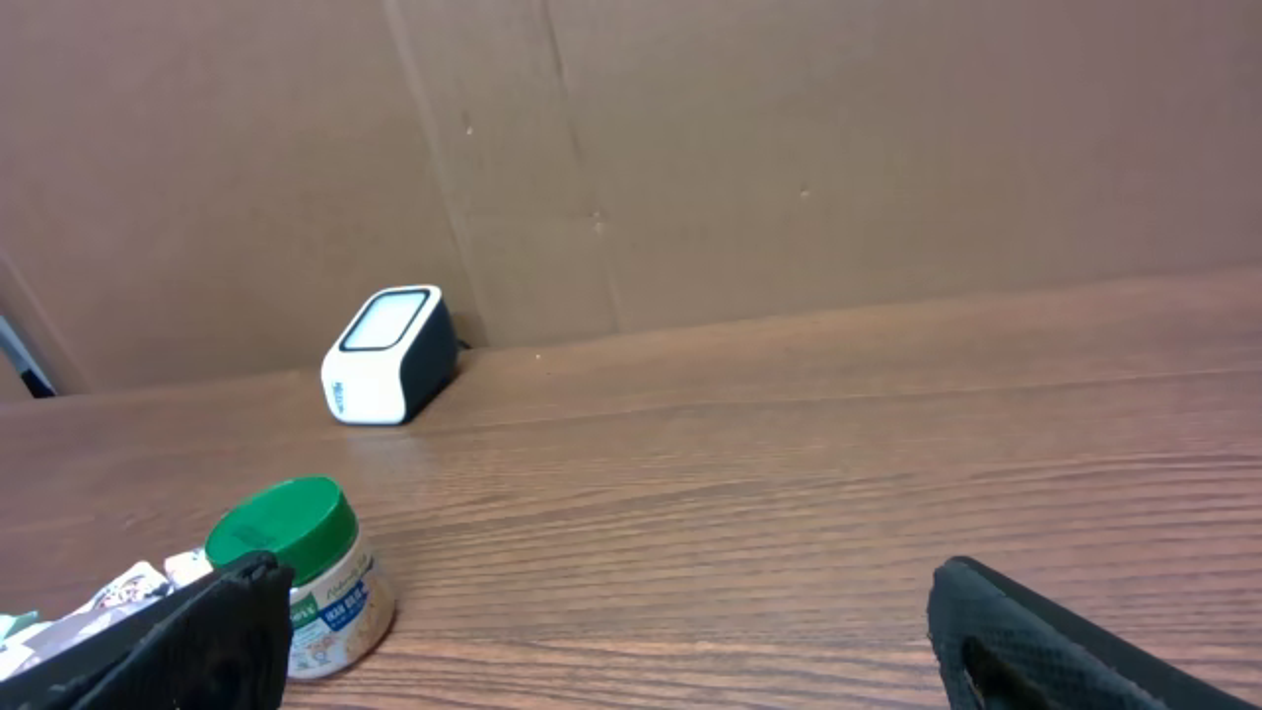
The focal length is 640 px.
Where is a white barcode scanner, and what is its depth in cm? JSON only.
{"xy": [387, 367], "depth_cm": 55.2}
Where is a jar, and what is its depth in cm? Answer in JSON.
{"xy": [296, 521], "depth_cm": 31.3}
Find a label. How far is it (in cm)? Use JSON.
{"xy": [340, 604], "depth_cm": 31.8}
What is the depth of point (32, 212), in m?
0.75
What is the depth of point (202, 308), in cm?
77.0
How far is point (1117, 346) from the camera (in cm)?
45.6
